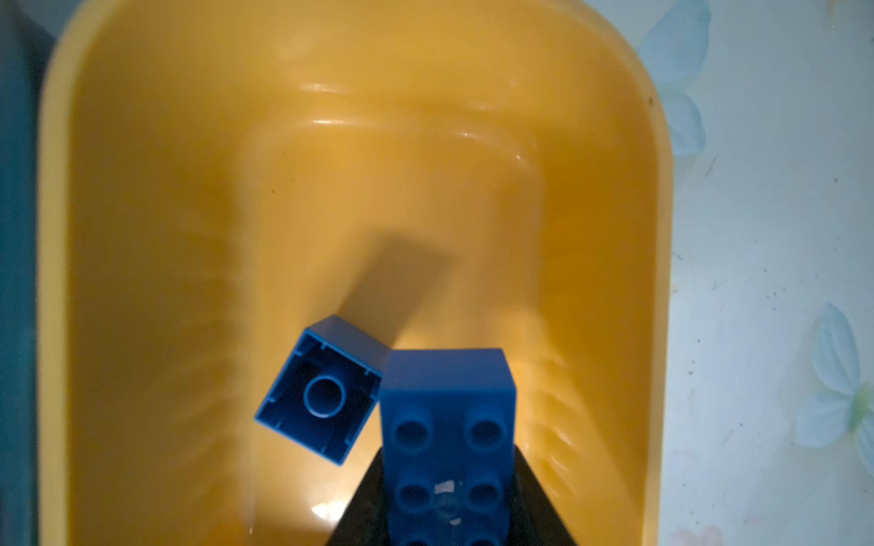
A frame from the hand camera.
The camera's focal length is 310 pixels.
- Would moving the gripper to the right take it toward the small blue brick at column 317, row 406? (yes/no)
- no
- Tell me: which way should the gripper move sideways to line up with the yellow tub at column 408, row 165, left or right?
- left
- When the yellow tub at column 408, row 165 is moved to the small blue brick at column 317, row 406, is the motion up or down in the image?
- down
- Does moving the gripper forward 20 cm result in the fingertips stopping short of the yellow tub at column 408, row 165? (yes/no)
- no
